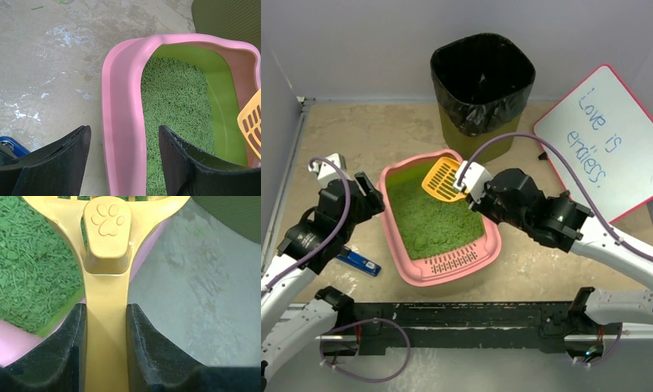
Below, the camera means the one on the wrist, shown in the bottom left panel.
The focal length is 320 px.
Distance between the surface at (34, 300) and the yellow scoop @ (106, 235) please
Round it. Reply in plain English.
Answer: The segment joining the surface at (34, 300) and the yellow scoop @ (106, 235) has a length of 23 cm.
Say the depth of the yellow scoop @ (106, 235). Round it. Reply in plain English.
Answer: Relative to the camera, the yellow scoop @ (106, 235) sits at a depth of 13 cm.
What's farther from the viewpoint: the surface at (127, 198) or the surface at (34, 300)? Reply in plain English.
Answer: Measured from the camera, the farther of the surface at (127, 198) and the surface at (34, 300) is the surface at (34, 300).
Of the surface at (3, 343) and the surface at (176, 264), which is a longer way from the camera? Reply in plain English.
Answer: Of the surface at (3, 343) and the surface at (176, 264), the one sitting further away is the surface at (176, 264).
Tell me how far into the scene the surface at (206, 289) sits, measured from the camera. Round it. Reply in plain English.
Answer: Along the camera's viewing axis, the surface at (206, 289) is 44 cm out.
Between the surface at (128, 245) and the surface at (196, 322), how far is it? Round it. Reply in plain English.
Answer: From the surface at (196, 322) to the surface at (128, 245) it is 32 cm.
Find the distance between the surface at (196, 322) and the camera. Round it. Reply in plain English.
Answer: Along the camera's viewing axis, the surface at (196, 322) is 43 cm out.
Camera-to-surface at (128, 245) range? Round it. Reply in plain English.
Answer: Looking through the camera, the surface at (128, 245) is about 13 cm away.
